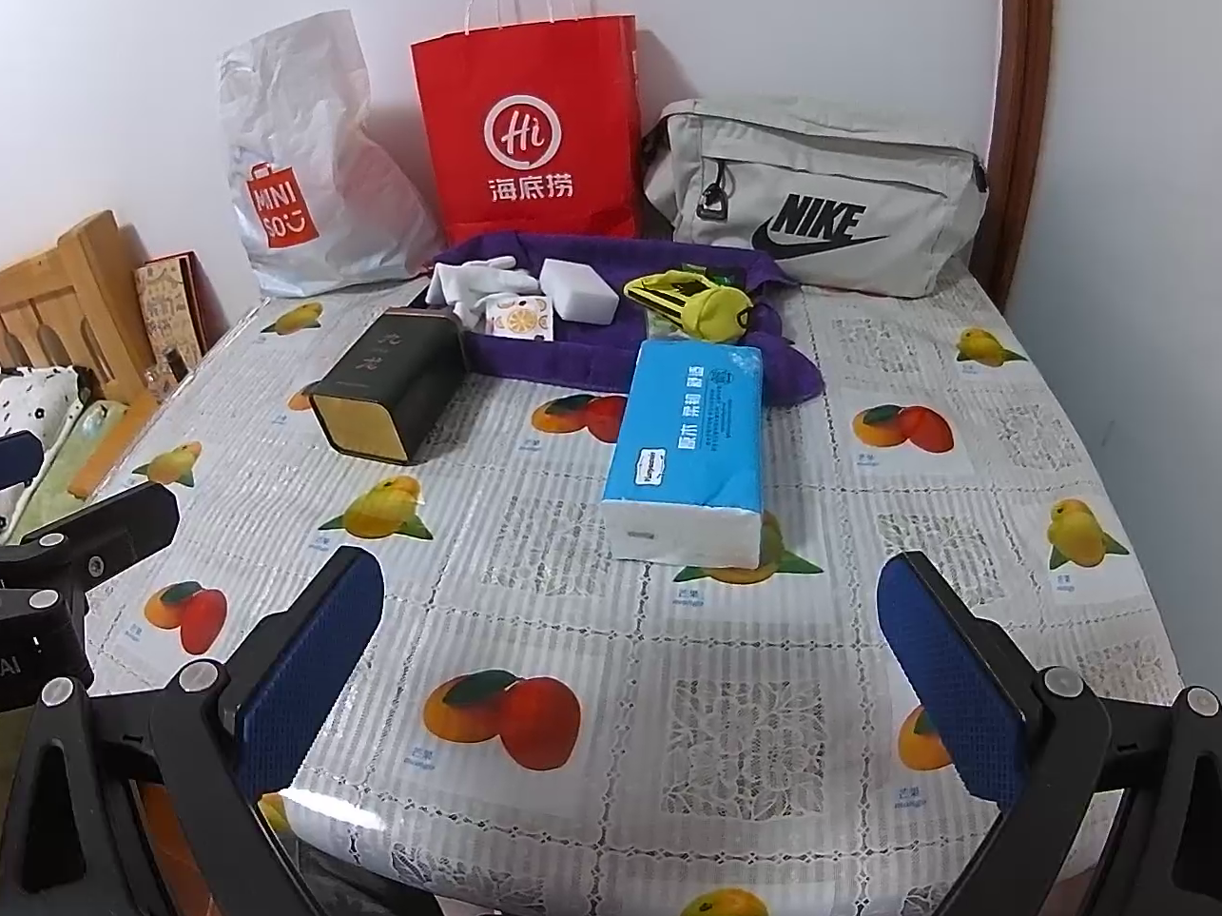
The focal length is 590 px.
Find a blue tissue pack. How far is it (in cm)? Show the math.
Location: (690, 448)
Opposite edges: (614, 447), (762, 454)
Apparent span = sqrt((762 - 614)**2 + (454 - 447)**2) = 148 px
Physical span ~ 8.6 cm
Depth = focal length * physical span / apparent span = 590 * 8.6 / 148 = 34.3 cm
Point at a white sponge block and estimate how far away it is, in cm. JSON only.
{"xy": [581, 289], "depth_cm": 52.2}
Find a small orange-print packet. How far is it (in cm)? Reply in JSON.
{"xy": [516, 318], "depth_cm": 52.1}
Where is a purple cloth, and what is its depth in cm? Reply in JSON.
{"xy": [581, 356], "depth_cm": 46.2}
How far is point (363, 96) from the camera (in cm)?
53.9
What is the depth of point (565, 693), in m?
0.274
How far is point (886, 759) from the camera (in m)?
0.227
